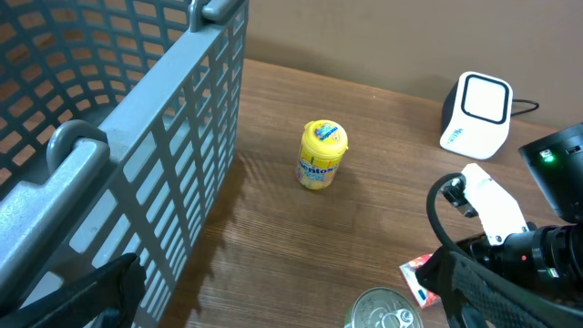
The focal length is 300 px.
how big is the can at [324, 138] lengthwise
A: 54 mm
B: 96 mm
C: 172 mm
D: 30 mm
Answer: B
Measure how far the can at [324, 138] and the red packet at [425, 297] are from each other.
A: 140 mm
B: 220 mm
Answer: B
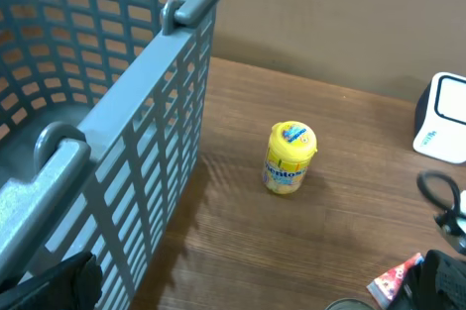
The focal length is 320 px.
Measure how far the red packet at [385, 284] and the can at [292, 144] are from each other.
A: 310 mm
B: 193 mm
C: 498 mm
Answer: B
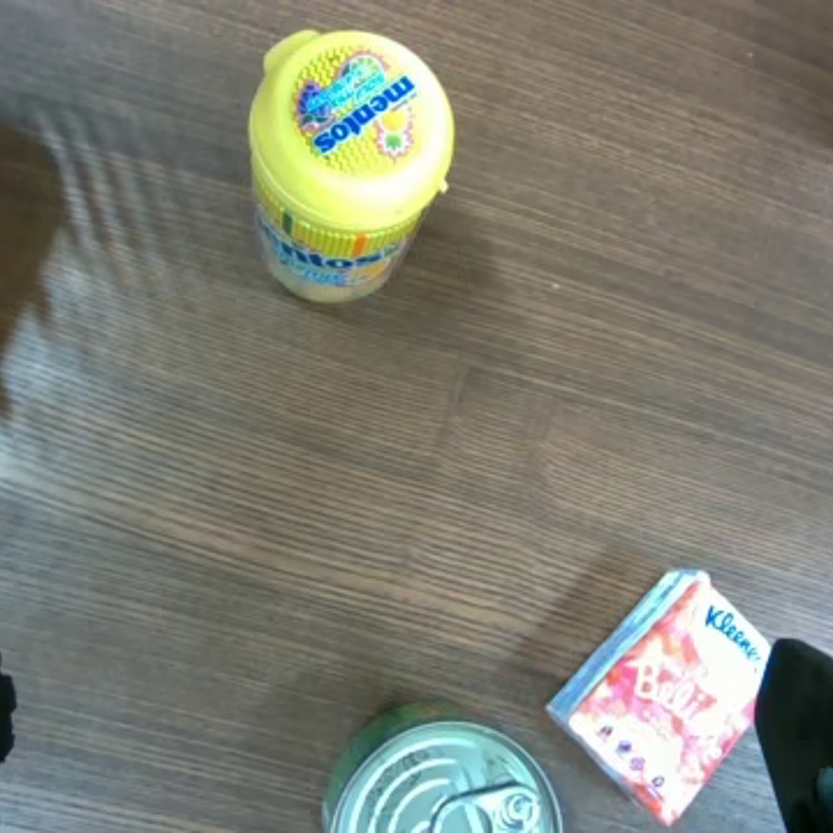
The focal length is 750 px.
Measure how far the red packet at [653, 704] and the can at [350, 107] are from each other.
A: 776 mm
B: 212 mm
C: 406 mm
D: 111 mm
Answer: B
